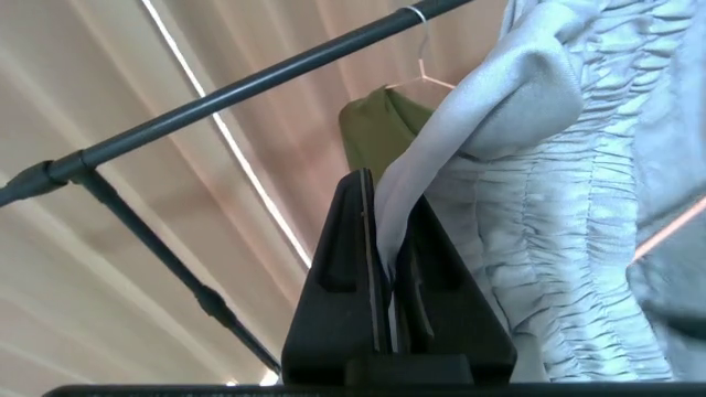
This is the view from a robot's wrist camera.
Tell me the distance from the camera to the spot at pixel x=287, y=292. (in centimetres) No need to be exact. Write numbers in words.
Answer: one hundred eight centimetres
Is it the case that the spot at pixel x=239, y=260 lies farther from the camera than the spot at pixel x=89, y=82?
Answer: yes
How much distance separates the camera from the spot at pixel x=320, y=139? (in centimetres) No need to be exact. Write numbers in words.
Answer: eighty-two centimetres
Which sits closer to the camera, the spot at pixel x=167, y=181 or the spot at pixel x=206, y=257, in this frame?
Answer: the spot at pixel x=167, y=181
